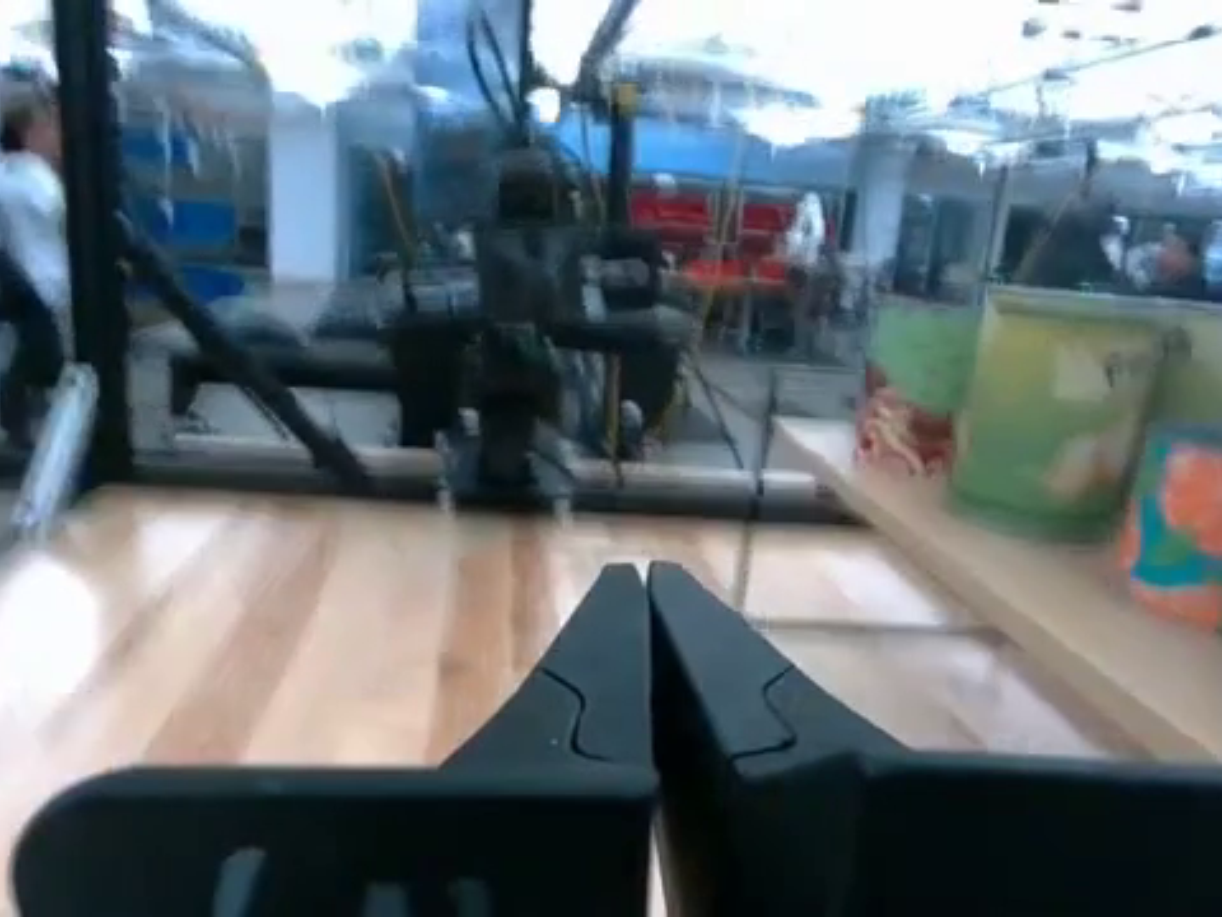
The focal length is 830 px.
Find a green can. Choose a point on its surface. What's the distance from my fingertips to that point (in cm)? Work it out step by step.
Where the fingertips would meet: at (628, 601), depth ≈ 10.9 cm
Green can: at (1067, 355), depth ≈ 32.5 cm
Forward = object depth − fingertip depth = 32.5 − 10.9 = 21.6 cm
Right of the fingertips ≈ 19.6 cm
Down from the fingertips ≈ -6.0 cm
Total distance = √(forward² + right² + down²) = √(21.6² + 19.6² + (-6.0)²) = 29.8 cm
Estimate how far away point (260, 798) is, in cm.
3.5
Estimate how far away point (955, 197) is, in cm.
379.9
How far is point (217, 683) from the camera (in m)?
0.46
